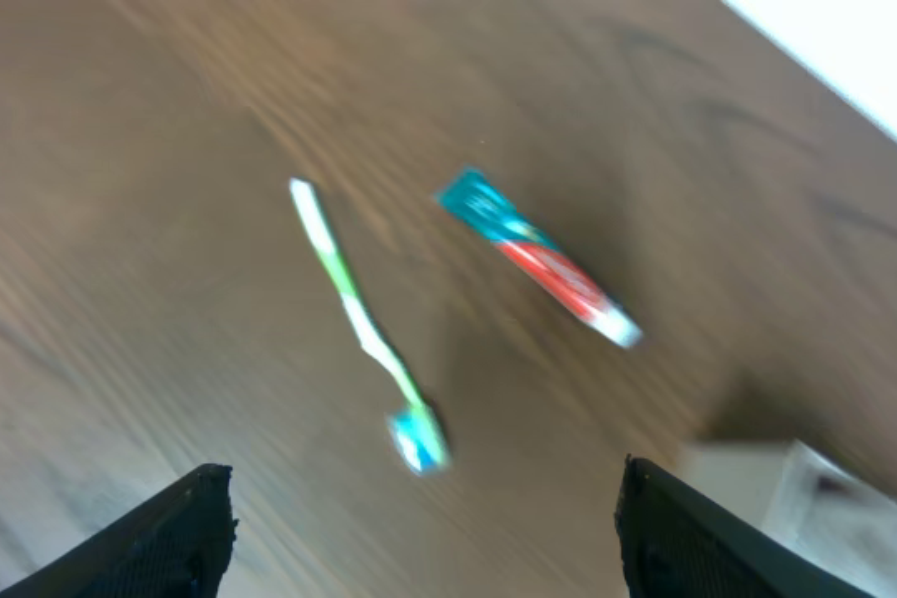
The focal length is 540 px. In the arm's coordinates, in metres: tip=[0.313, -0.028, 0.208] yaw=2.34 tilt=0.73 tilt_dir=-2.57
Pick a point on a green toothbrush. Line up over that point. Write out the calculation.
Green toothbrush: pixel (412, 424)
Spot straight below the gripper: (345, 455)
Gap right in the picture ≈ 0.039 m
Gap up in the picture ≈ 0.017 m
Picture right, in the arm's axes = (cos(yaw), sin(yaw)) = (cos(2.34), sin(2.34)) = (-0.696, 0.718)
Picture up, in the arm's axes = (-sin(yaw), cos(yaw)) = (-0.718, -0.696)
Move = gap right · picture right + gap up · picture up = 0.039 · (-0.696, 0.718) + 0.017 · (-0.718, -0.696) = (-0.039, 0.016) m
New position = tip + move = (0.313, -0.028) + (-0.039, 0.016) = (0.274, -0.012) m
Distance to move = √((-0.039)² + 0.016²) = 0.042 m
Lined up already (within 0.02 m)? 0.042 ≥ 0.02, so no
